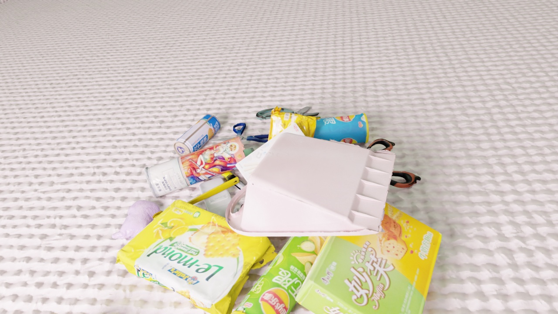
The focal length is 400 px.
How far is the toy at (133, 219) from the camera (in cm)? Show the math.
Edge pixels: (115, 239), (152, 201)
Actual span across the view ~ 10.6 cm
Span in pixels = sqrt((152 - 115)**2 + (239 - 201)**2) = 53 px
Distance = focal length * actual span / span in pixels = 400 * 10.6 / 53 = 80.0 cm
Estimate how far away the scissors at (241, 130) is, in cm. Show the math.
Edge pixels: (233, 125), (266, 141)
Actual span across the view ~ 9.1 cm
Span in pixels = sqrt((266 - 233)**2 + (141 - 125)**2) = 37 px
Distance = focal length * actual span / span in pixels = 400 * 9.1 / 37 = 98.4 cm
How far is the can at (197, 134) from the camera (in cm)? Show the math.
Edge pixels: (177, 153), (216, 118)
Actual span across the view ~ 13.4 cm
Span in pixels = sqrt((216 - 177)**2 + (153 - 118)**2) = 52 px
Distance = focal length * actual span / span in pixels = 400 * 13.4 / 52 = 103.1 cm
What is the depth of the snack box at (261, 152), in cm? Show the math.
Edge pixels: (240, 173), (298, 126)
Actual span across the view ~ 15.8 cm
Span in pixels = sqrt((298 - 240)**2 + (173 - 126)**2) = 75 px
Distance = focal length * actual span / span in pixels = 400 * 15.8 / 75 = 84.3 cm
